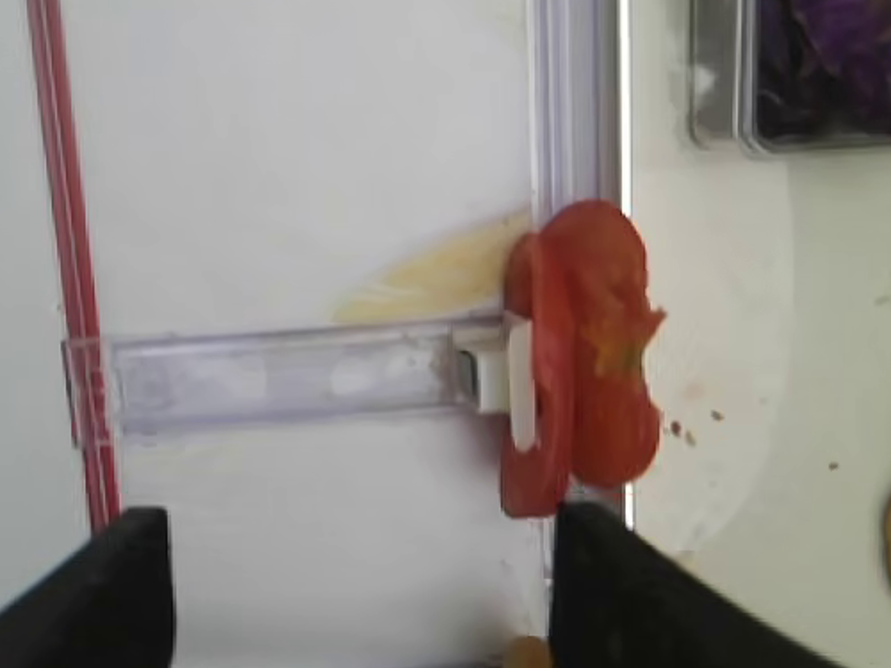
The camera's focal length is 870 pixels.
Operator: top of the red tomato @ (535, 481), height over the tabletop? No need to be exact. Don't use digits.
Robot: Five centimetres
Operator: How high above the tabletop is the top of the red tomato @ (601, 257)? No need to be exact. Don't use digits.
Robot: Six centimetres
